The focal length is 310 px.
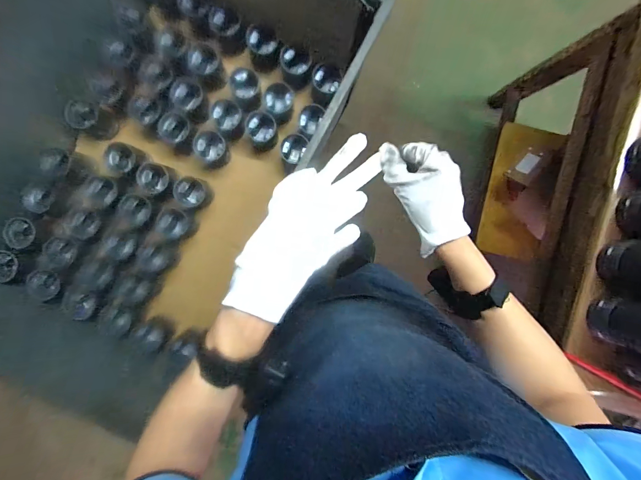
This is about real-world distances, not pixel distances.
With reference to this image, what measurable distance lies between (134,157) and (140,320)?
1.681 ft

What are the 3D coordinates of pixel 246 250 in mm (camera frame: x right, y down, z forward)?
(-78, 11, 332)

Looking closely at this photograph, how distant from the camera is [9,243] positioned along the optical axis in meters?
0.923

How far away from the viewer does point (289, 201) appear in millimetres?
348

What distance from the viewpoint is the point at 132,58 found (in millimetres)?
927

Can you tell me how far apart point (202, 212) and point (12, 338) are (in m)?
0.598

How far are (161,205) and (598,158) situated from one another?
3.769 ft

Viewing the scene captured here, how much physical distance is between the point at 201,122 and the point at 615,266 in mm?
1097

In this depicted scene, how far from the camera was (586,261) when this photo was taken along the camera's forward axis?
632 millimetres

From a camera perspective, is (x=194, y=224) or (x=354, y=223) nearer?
(x=354, y=223)

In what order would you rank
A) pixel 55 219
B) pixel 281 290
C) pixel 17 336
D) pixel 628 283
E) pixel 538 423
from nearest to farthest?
pixel 538 423 → pixel 281 290 → pixel 628 283 → pixel 17 336 → pixel 55 219

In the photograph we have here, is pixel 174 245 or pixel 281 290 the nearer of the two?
pixel 281 290

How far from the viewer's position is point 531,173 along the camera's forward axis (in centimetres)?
109.8

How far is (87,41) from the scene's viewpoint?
2.932 ft

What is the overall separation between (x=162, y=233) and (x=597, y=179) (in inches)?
44.88

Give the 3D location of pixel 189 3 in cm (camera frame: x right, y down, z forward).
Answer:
(-38.2, -68.8, 90.8)

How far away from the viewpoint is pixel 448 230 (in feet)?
1.129

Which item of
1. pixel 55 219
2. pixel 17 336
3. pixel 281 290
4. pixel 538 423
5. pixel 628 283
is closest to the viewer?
pixel 538 423

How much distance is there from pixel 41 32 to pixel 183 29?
357 mm

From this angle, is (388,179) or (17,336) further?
(17,336)

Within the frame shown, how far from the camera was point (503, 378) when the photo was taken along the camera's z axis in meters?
0.337

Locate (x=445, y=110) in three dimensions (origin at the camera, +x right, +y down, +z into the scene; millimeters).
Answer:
(782, -809, 1956)

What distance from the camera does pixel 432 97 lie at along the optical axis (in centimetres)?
203.6
